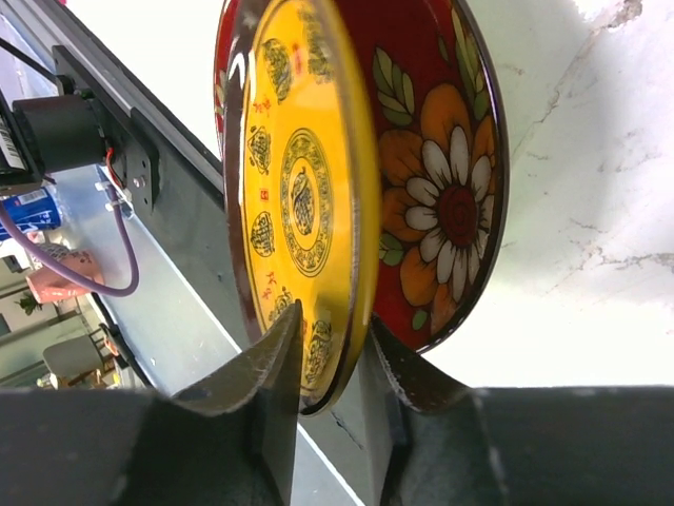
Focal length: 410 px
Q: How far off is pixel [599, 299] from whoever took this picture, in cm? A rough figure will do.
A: about 13 centimeters
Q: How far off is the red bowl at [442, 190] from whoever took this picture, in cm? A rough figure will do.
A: about 12 centimeters
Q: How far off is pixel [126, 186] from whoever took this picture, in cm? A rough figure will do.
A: about 39 centimeters
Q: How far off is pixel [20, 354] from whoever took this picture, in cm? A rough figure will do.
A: about 494 centimeters
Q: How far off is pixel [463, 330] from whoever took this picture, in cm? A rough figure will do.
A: about 18 centimeters
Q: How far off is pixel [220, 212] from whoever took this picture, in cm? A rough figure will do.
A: about 29 centimeters
